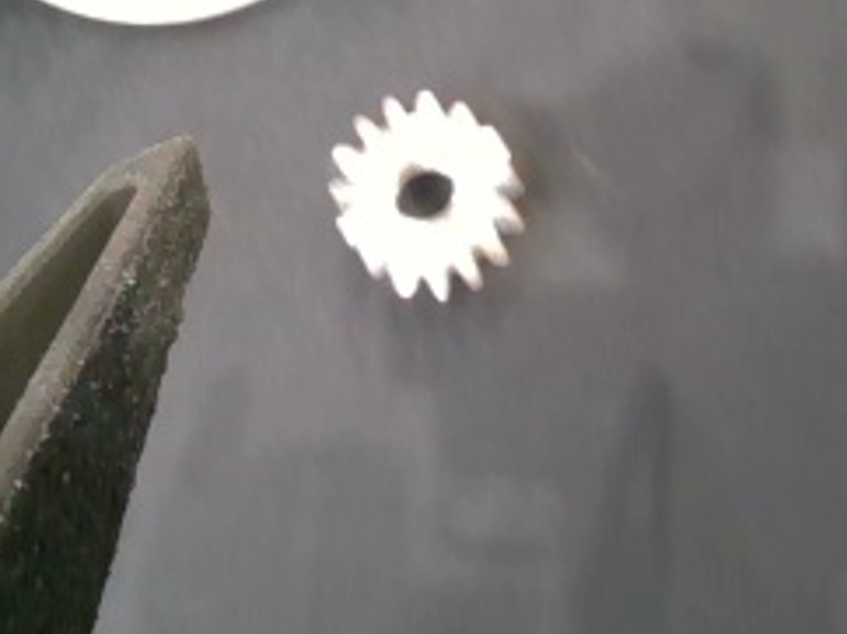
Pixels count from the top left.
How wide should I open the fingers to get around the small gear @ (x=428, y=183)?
Somewhere near 4.2 cm.
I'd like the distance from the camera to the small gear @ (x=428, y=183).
Close to 26.1 cm.
